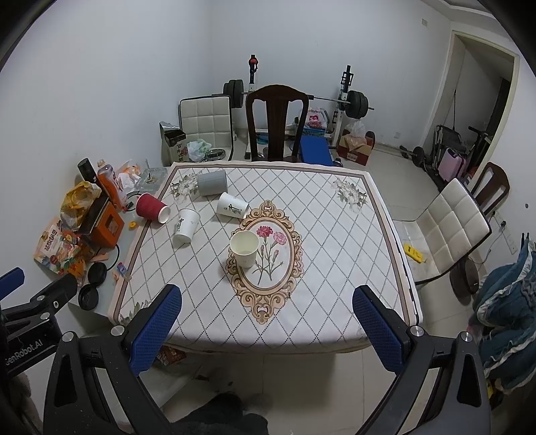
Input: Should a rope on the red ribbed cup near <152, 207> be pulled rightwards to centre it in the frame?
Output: yes
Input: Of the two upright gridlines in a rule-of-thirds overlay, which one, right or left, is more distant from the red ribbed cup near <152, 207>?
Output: right
